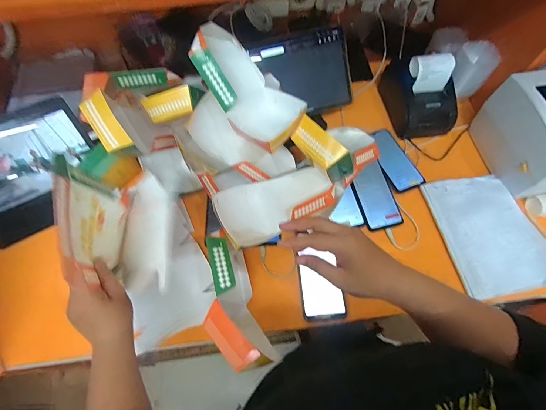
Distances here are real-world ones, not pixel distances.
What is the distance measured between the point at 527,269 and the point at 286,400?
49.3 cm

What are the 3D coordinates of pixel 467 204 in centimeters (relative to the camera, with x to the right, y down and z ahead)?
(39.8, -0.2, 61.0)

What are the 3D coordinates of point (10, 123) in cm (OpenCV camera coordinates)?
(-51.1, -16.0, 58.1)

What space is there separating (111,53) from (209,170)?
564mm

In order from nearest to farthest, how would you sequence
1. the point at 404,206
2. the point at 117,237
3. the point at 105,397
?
the point at 105,397 < the point at 117,237 < the point at 404,206

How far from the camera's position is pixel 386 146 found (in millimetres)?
677

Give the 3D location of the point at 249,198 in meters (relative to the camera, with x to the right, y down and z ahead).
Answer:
(-0.047, -0.012, 0.591)

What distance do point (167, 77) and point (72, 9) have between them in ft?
0.86

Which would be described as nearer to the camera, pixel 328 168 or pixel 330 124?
pixel 328 168

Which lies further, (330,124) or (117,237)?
(330,124)

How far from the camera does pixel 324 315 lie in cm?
53.9

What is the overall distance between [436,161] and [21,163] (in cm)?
89.5

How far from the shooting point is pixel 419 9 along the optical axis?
836mm

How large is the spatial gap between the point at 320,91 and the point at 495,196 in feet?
1.43

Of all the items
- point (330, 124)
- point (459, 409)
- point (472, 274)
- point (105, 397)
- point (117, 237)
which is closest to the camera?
point (459, 409)

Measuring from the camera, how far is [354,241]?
0.33 meters

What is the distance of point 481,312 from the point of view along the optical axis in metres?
0.33

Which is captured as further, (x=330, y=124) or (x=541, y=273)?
(x=330, y=124)

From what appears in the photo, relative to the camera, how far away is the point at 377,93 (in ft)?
2.48

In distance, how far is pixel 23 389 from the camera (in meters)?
0.89

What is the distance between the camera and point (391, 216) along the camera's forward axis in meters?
0.62

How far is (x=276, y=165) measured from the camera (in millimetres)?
630

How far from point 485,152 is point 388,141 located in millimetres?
213
